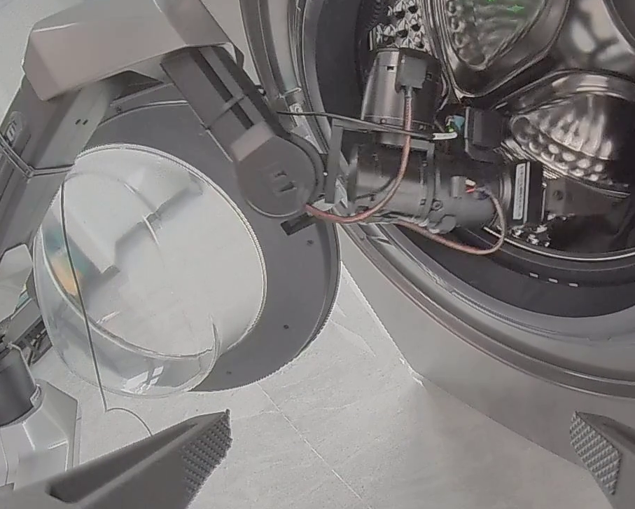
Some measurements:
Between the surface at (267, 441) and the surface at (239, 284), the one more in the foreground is the surface at (239, 284).
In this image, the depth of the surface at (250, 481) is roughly 67.0 centimeters.
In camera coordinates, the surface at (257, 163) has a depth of 23.1 centimeters.
